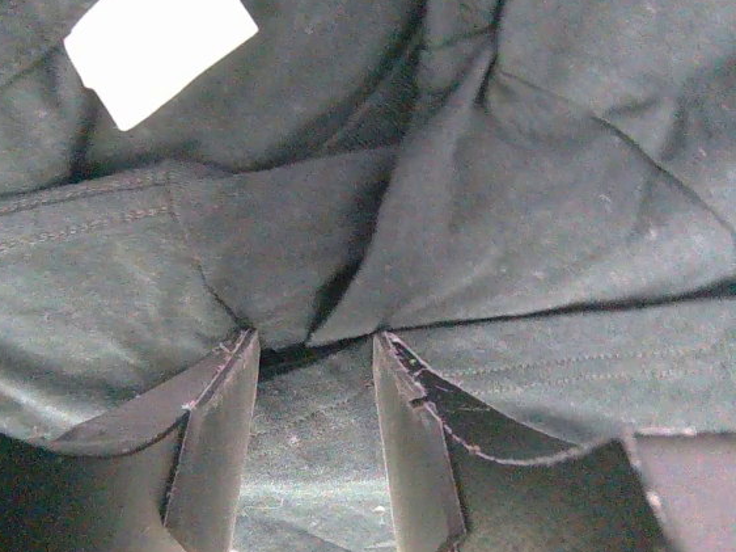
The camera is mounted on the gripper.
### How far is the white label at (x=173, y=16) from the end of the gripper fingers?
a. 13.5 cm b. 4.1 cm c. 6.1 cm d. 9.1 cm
d

